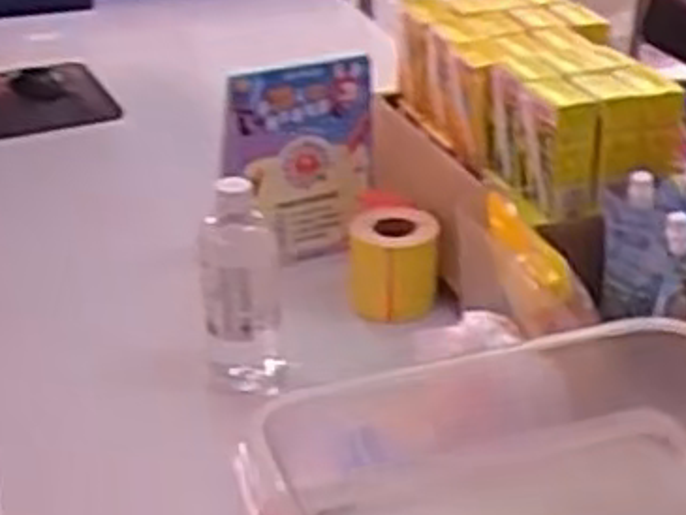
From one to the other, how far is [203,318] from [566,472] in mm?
445

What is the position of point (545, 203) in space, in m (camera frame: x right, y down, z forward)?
(0.176, -0.047, 1.064)

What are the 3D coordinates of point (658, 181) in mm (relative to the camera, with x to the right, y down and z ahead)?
(263, -63, 1015)

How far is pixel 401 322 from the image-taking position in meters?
1.100

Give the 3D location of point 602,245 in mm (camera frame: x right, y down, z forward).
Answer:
(223, -11, 1052)

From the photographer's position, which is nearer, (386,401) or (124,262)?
(386,401)

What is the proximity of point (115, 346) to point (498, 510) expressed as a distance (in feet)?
2.077

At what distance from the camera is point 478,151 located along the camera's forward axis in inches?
47.70

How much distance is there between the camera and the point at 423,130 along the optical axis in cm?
127.6

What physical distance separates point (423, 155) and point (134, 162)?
40.4cm

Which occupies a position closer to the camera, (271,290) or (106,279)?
(271,290)

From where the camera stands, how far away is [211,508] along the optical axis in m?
0.967

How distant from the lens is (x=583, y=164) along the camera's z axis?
1057mm

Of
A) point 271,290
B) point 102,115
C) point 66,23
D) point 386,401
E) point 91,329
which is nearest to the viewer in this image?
point 386,401

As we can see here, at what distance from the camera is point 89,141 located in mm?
1524

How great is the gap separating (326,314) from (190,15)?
92.2 cm

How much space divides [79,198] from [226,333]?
484 millimetres

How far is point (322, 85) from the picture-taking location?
45.30 inches

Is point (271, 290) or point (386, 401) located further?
point (271, 290)

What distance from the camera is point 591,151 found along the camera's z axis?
3.438 feet

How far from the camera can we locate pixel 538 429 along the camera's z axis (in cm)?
71.5

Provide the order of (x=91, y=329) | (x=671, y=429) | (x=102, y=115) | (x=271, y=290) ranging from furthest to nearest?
(x=102, y=115)
(x=91, y=329)
(x=271, y=290)
(x=671, y=429)

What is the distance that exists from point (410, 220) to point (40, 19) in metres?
0.890
